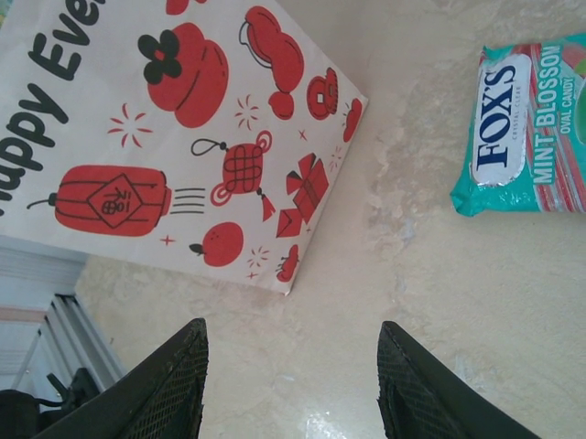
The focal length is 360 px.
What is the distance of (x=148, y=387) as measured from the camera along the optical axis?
64 millimetres

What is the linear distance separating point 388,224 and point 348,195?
5.2 centimetres

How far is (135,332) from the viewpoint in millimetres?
491

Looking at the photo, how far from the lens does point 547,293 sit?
0.22 metres

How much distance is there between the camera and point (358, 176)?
0.34 m

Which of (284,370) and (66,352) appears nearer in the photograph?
(284,370)

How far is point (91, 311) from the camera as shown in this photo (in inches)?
23.07

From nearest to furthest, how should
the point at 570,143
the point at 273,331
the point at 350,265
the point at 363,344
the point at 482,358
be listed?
the point at 570,143 → the point at 482,358 → the point at 363,344 → the point at 350,265 → the point at 273,331

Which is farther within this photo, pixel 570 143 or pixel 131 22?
pixel 570 143

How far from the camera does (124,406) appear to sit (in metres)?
0.06

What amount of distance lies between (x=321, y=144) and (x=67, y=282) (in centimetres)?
63.9

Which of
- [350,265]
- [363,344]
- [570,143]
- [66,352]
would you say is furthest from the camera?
[66,352]

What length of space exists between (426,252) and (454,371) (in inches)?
3.36

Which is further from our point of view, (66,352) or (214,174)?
(66,352)

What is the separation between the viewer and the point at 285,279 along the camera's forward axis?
1.084ft

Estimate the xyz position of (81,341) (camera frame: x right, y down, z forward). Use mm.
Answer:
(-338, 201, 576)

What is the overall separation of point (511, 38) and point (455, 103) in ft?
0.21

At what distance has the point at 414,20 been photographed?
1.145 ft

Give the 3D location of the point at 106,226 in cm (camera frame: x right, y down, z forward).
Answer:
(-10.6, 0.5, 20.7)

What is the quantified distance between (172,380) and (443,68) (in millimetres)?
333

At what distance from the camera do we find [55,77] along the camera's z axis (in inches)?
6.33

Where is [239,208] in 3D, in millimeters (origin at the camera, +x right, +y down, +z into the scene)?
(-37, -6, 262)

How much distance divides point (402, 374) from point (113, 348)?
0.54m
